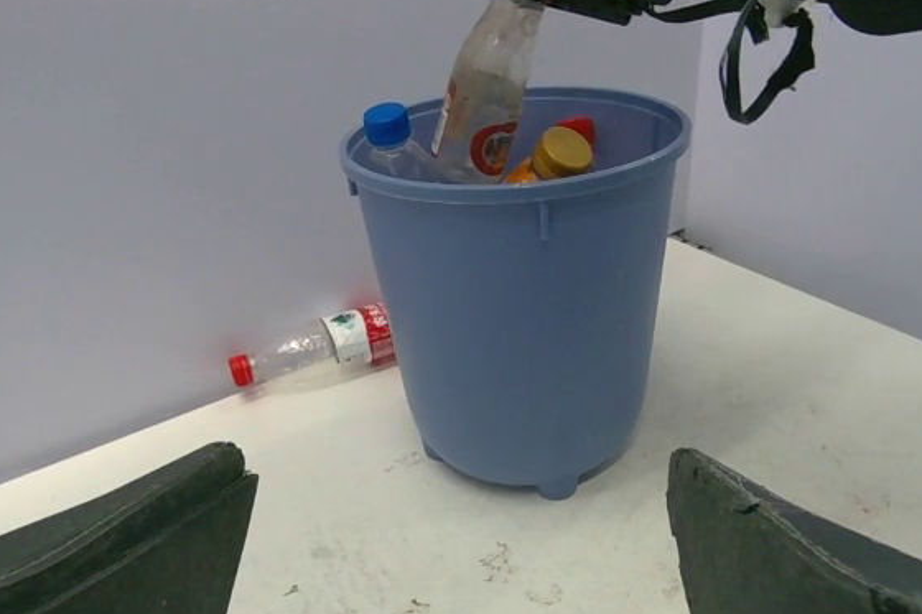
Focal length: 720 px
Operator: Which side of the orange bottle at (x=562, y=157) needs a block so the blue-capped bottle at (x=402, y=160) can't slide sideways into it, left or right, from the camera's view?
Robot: Left.
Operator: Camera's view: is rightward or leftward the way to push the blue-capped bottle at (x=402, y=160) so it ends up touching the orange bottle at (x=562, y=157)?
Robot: Rightward.
